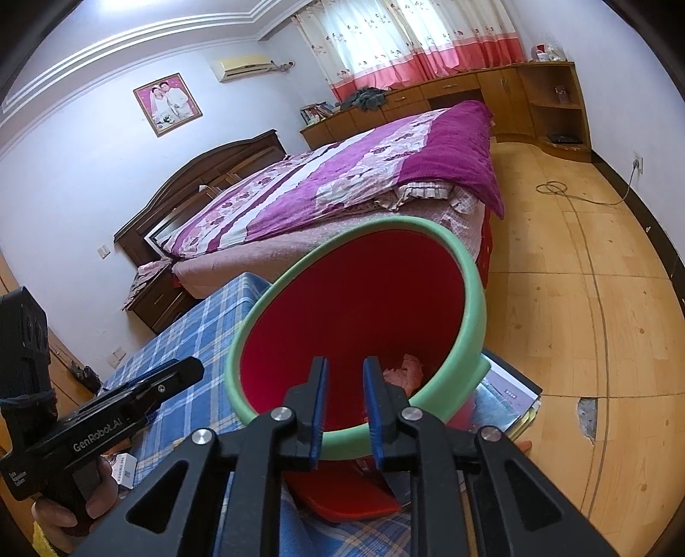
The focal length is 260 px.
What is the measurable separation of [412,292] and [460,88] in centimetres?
274.0

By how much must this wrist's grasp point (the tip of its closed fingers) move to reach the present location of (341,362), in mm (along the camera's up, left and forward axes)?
(-61, 5, 264)

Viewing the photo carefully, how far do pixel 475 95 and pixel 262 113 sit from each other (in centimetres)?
238.3

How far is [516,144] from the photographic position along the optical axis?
70.96 inches

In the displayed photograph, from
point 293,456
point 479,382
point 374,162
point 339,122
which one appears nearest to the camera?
point 293,456

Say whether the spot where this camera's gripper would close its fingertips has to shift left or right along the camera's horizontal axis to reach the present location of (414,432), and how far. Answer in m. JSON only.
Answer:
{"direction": "right", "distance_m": 0.020}

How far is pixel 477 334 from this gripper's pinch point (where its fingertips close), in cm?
8.9

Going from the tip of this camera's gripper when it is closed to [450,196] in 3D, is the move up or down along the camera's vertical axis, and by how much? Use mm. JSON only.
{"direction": "up", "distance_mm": 255}

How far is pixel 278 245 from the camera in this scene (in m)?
0.852

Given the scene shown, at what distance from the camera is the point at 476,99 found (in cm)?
178.5

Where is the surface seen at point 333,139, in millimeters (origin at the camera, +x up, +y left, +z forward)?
(1985, 126, 2880)

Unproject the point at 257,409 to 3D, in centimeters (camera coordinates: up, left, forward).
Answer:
(-9.2, 7.1, 19.6)

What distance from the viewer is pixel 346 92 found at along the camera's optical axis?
255.0 cm

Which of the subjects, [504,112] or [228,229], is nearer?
[228,229]

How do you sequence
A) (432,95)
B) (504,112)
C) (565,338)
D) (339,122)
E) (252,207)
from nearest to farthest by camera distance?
1. (565,338)
2. (252,207)
3. (504,112)
4. (432,95)
5. (339,122)

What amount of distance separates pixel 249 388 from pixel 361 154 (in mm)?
1145

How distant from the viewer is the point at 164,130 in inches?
63.94

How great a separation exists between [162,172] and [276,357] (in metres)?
2.386

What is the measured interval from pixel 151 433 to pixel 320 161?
1.719 meters

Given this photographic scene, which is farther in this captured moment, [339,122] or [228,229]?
[339,122]

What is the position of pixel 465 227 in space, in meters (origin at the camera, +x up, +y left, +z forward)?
(0.152, -0.262, 0.508)

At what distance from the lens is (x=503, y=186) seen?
1341 millimetres

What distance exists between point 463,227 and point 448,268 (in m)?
0.345

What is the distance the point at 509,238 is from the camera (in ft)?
3.274

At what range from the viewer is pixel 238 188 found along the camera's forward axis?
204.2cm

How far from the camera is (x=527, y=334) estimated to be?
669 mm

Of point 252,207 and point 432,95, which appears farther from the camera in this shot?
point 432,95
